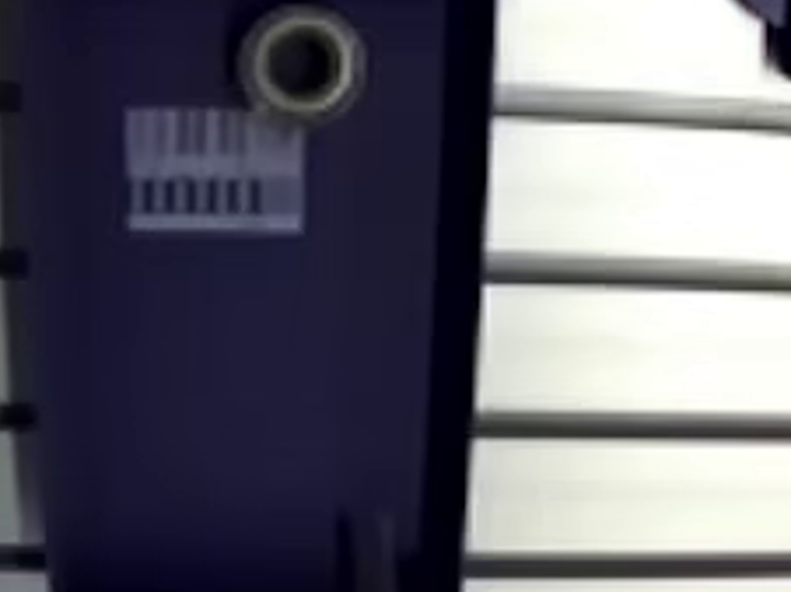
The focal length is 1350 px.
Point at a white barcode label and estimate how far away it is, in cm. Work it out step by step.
Position in the image: (215, 155)
Endpoints: (127, 171), (302, 171)
Size in pixels = 302 − 127 = 175 px
Actual size ≈ 5.0 cm
Depth = focal length × actual size ÷ size in pixels = 1350 × 5.0 ÷ 175 = 38.6 cm
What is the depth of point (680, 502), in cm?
42.6
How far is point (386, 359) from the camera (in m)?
0.402
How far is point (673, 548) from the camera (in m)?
0.432
